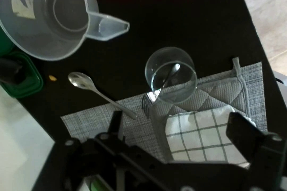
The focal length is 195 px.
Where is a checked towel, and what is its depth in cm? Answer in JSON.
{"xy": [200, 135], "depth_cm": 39.2}
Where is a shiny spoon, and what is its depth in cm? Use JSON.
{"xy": [85, 83], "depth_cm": 40.8}
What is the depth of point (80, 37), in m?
0.368
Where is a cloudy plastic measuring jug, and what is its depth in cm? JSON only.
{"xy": [43, 42], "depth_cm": 31.7}
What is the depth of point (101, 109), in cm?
44.0
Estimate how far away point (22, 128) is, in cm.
41.5
